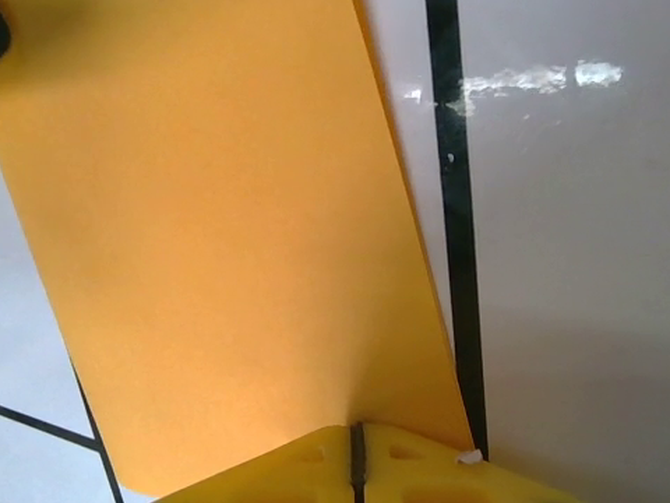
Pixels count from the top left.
estimated 3D distance, the spot at pixel (x=74, y=76) to the spot at pixel (x=229, y=155):
3.7 cm
range to the spot at pixel (x=74, y=76):
10.0 cm
est. distance the spot at pixel (x=620, y=295) to the spot at pixel (x=133, y=289):
8.8 cm
